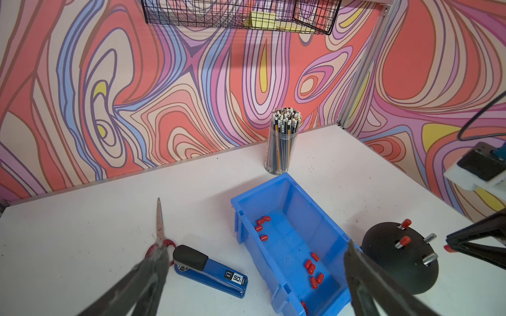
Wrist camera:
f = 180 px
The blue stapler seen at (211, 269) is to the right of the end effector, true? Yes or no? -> No
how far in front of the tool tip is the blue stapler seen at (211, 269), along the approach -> 13.9 cm
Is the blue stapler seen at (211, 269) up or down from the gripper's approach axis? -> Down
